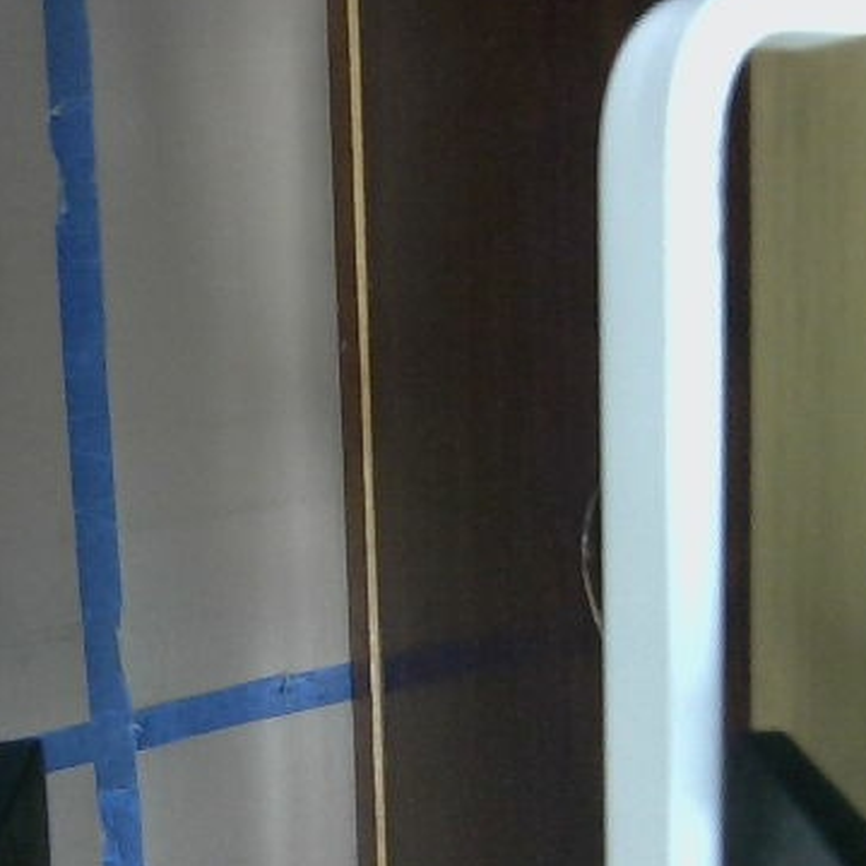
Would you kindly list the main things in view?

Blue tape, grey surface, dark brown panel, white rounded frame, black gripper tips

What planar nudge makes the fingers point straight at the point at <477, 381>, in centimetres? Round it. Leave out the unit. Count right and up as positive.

(+2, +5)

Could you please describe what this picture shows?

A close-up view shows crossed strips of blue tape on a grey surface at the left, a dark brown panel with a pale edge in the middle, and a white frame with a rounded corner at the right.

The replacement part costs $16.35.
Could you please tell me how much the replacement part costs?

$16.35

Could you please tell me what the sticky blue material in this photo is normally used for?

Masking or marking surfaces

